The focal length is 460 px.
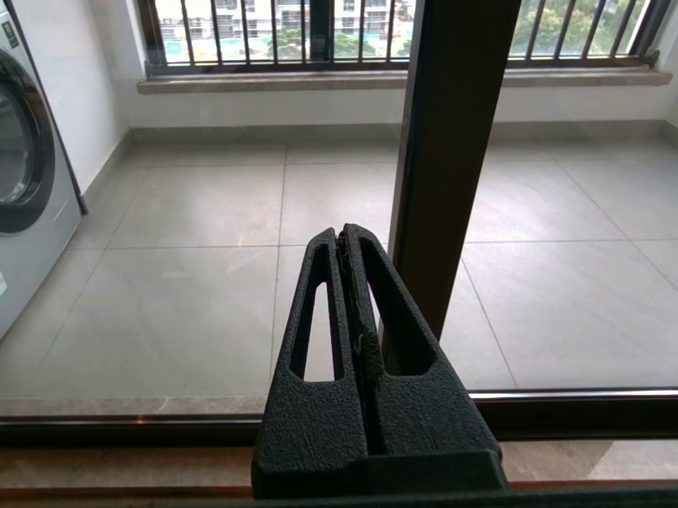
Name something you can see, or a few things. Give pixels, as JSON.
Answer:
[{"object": "floor track", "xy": [61, 424]}]

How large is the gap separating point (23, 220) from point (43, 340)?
13.69 inches

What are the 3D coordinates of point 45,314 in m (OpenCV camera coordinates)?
(-0.887, 0.182, 1.294)

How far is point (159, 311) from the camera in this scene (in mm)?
1326

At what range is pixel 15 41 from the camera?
4.003 feet

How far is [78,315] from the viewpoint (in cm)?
129.5

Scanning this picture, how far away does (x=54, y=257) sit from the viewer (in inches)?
56.05

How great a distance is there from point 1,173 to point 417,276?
1.147m

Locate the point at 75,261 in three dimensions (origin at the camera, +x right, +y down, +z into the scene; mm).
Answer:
(-900, 25, 1476)

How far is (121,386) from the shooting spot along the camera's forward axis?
1.130m

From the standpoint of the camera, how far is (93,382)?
3.707ft

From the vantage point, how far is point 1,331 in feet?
3.841

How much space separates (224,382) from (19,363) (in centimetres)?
57.3

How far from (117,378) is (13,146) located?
723 mm

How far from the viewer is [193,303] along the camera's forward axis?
1.359 m
